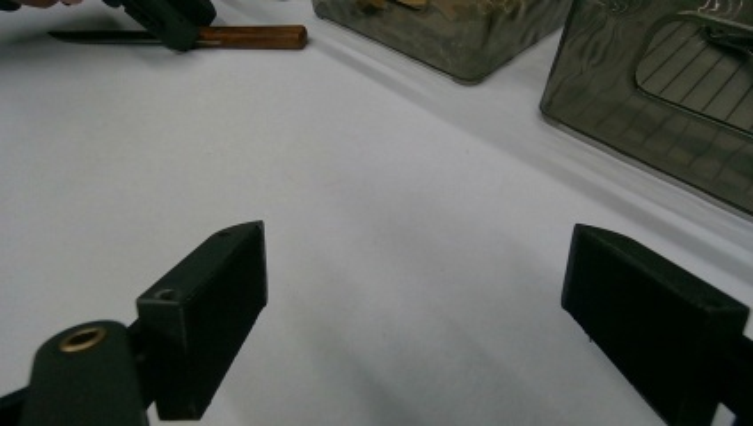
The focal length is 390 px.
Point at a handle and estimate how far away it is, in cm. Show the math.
Pixel: (283, 38)
Edge pixels: (199, 37), (306, 37)
Apparent size = 306 - 199 = 107 px
Physical size ≈ 7.5 cm
Depth = focal length * physical size / apparent size = 390 * 7.5 / 107 = 27.3 cm
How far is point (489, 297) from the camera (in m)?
0.138
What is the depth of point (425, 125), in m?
0.199
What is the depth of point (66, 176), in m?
0.194
